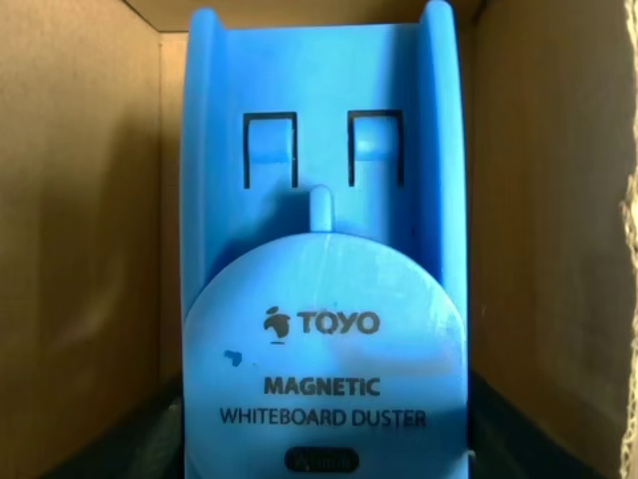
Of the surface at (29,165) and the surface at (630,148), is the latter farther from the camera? no
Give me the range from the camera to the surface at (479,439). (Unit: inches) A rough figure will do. 3 in
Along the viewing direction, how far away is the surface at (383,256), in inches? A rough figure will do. 3 in
